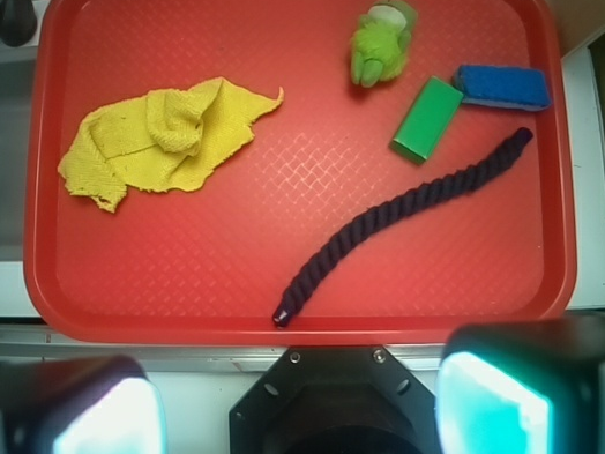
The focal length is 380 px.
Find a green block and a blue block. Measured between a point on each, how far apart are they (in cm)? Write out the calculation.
Green block: at (427, 120), depth ≈ 27.5 cm
Blue block: at (505, 86), depth ≈ 27.5 cm
Offset in the image plane ≈ 6.6 cm
Depth offset = 27.5 − 27.5 = 0.0 cm
Straight-line distance = √(offset in the image plane² + depth offset²) = √(6.6² + 0.0²) = 6.6 cm
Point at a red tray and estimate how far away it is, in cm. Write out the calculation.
Location: (208, 259)
Opposite edges: (29, 154), (568, 154)
Size in the image = 568 − 29 = 539 px
Physical size ≈ 40.5 cm
Depth = focal length × physical size ÷ size in the image = 380 × 40.5 ÷ 539 = 28.6 cm
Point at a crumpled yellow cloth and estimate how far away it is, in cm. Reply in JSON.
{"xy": [156, 138], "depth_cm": 25.5}
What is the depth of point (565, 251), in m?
0.273
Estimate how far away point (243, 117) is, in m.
0.281
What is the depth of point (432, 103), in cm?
27.7
